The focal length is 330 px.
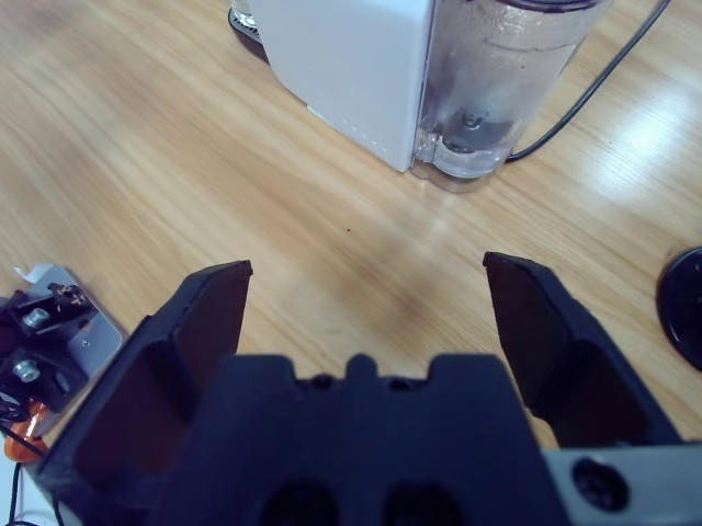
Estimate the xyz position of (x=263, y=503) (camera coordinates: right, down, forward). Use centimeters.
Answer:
(-1.2, 2.8, 4.0)

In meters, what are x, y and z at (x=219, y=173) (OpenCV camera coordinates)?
(-0.137, -0.102, 0.318)

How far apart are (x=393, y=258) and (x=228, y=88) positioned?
0.257m

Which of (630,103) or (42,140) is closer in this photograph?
(630,103)

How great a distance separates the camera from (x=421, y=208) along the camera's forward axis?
0.297 m

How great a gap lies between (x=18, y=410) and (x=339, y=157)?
33.6cm

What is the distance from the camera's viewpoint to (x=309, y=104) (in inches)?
12.66

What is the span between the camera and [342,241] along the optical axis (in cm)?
29.3

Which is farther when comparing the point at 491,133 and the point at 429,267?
the point at 429,267

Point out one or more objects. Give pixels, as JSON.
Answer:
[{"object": "black cable", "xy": [592, 89]}]

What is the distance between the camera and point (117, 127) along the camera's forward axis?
1.117 ft

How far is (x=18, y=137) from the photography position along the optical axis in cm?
34.7

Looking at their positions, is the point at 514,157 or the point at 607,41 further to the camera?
the point at 607,41

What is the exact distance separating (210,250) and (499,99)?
0.257m

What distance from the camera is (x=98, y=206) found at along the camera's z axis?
317 millimetres

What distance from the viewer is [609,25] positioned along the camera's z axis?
338 millimetres

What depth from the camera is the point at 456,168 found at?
266mm

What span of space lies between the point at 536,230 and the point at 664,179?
0.132 metres
